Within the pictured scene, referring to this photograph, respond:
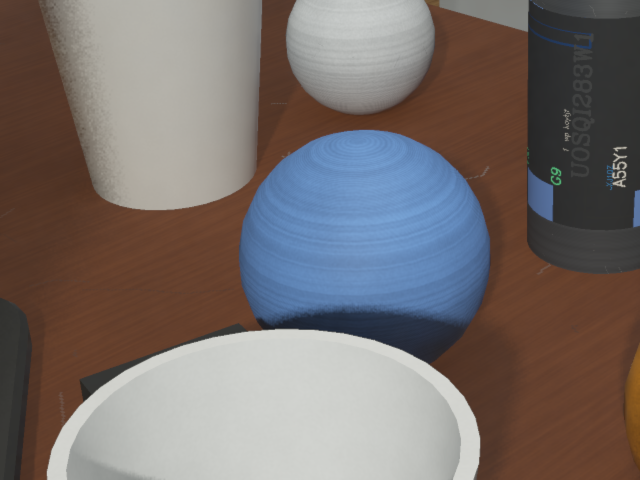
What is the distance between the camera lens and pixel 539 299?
408mm

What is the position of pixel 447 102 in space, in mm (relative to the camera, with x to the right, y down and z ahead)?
(50, -54, 542)

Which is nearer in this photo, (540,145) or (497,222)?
(540,145)

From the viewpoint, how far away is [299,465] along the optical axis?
0.849 feet

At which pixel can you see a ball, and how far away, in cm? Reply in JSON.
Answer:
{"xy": [367, 244], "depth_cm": 33.6}

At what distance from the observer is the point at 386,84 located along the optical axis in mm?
509

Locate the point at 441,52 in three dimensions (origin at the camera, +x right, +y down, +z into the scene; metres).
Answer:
(0.052, -0.080, 0.589)

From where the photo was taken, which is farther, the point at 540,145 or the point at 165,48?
the point at 165,48

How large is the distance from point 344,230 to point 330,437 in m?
0.09

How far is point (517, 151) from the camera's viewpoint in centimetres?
49.8

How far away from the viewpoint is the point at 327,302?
1.113ft

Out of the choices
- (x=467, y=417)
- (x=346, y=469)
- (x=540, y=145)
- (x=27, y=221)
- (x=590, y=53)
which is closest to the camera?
(x=467, y=417)

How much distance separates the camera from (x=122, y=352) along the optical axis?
397 millimetres

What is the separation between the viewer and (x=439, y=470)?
23.5 cm

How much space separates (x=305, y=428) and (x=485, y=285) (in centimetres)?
11.6

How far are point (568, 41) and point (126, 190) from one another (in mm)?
165

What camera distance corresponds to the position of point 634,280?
1.358ft

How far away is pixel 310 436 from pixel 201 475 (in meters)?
0.02
